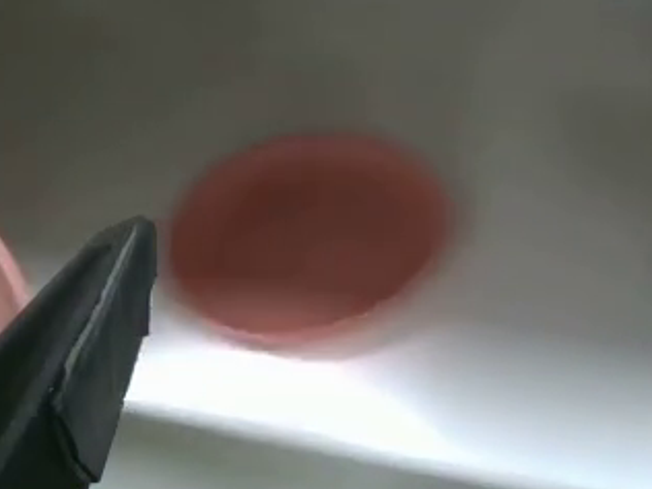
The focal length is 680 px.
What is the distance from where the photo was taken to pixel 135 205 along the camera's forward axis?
1.507 ft

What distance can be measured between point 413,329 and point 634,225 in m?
0.15

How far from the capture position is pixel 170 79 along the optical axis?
1.756ft

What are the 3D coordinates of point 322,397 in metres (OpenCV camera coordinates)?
(-0.001, 0.082, 0.362)

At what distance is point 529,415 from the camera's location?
13.85 inches

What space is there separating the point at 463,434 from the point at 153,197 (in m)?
0.26

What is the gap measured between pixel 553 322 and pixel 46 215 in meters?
0.33

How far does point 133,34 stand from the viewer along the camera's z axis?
56.3 centimetres

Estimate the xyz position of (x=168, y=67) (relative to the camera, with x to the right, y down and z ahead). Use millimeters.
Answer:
(-124, -141, 542)

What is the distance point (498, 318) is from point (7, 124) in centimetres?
38.4

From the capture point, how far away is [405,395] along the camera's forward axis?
364 mm

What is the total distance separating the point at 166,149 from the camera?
493 mm

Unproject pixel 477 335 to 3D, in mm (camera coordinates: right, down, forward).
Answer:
(89, 53, 387)

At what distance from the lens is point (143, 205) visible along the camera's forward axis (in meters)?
0.46

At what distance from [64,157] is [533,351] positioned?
1.145ft

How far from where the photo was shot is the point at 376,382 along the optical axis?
370mm

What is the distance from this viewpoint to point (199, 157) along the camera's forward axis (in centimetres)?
48.5
